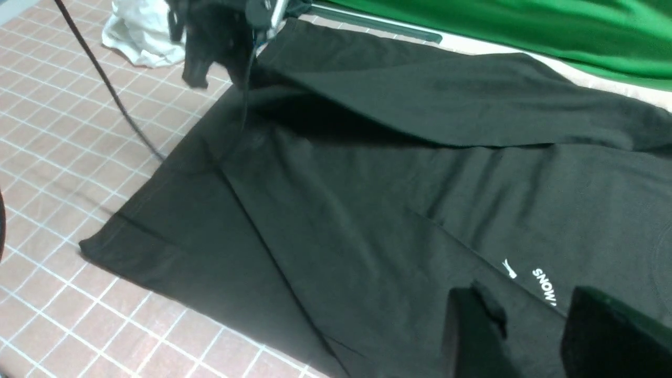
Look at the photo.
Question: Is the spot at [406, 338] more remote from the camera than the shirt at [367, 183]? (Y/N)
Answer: N

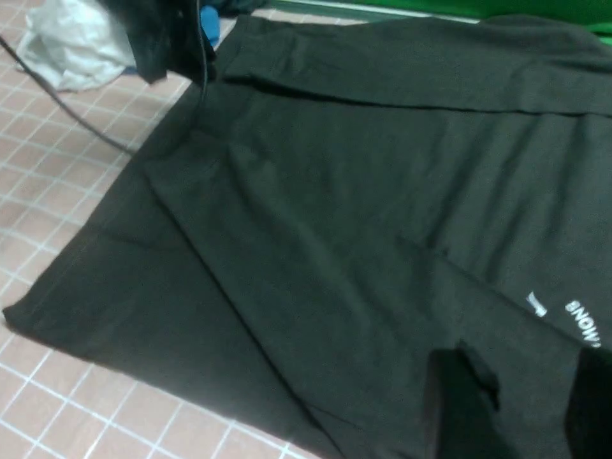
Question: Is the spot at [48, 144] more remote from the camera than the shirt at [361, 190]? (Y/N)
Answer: Y

